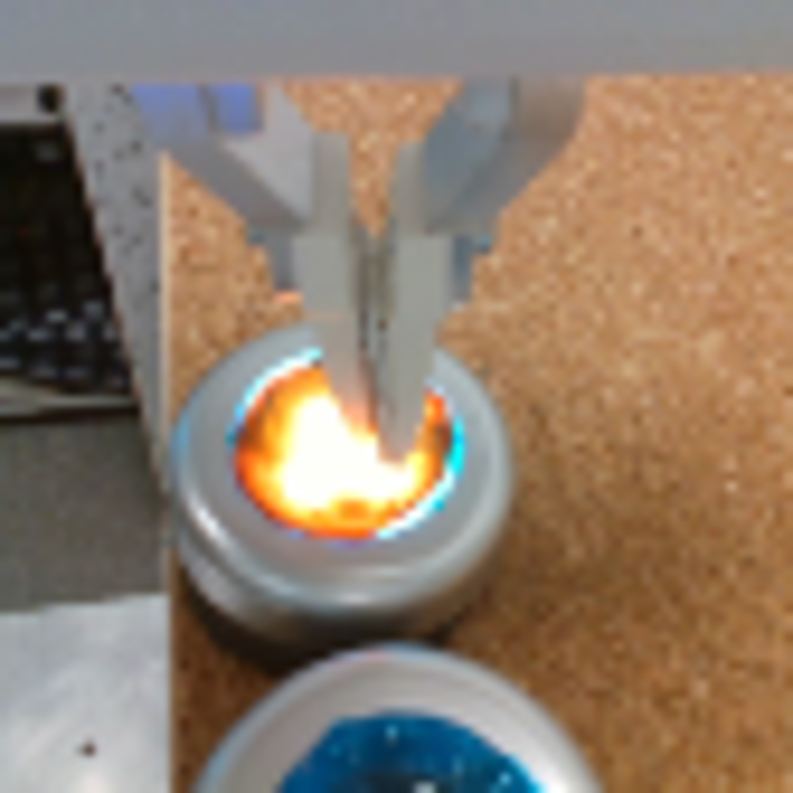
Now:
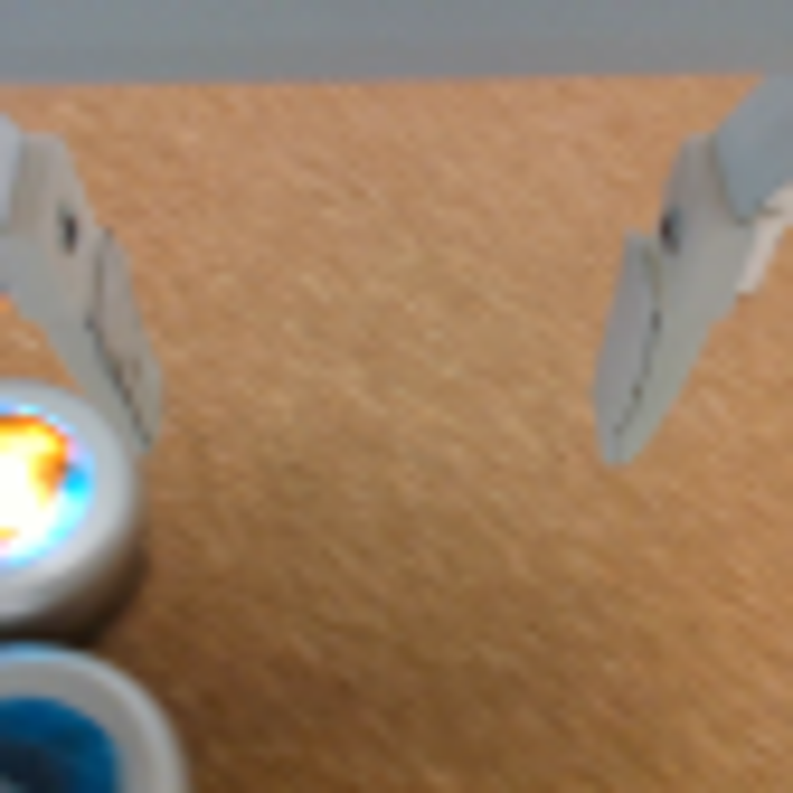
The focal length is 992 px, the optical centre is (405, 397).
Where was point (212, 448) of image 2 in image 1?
[552, 421]
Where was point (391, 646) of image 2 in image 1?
out of view
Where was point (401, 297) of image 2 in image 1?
[764, 258]
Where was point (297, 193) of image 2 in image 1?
[629, 135]
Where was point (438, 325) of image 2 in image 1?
out of view
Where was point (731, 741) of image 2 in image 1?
out of view
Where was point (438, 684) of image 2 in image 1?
out of view
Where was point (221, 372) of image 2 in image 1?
[557, 334]
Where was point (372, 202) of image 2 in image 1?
[719, 149]
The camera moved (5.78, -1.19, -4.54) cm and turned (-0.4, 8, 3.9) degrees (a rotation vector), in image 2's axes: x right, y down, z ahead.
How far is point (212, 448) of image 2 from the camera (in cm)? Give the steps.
Same point in image 1: (552, 421)
Lens distortion: small
Corrected for the turn = (552, 421) rotated by (0.4, -8, -3.9) degrees = (414, 409)
Shift in x = 414 − 212 = 202 px
Pixels from centre = 414 − 405 = 9 px
Depth = (focal length × move right − pixels from centre × move ahead) ÷ shift = (992 × 5.78 − 9 × (-4.54)) ÷ 202 = (5733.76 − (-40.86)) ÷ 202 = 5774.62 ÷ 202 = 28.6 cm
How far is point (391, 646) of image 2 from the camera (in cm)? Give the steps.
Same point in image 1: out of view, so can't triangulate
Estimated depth ≈ 25.9 cm
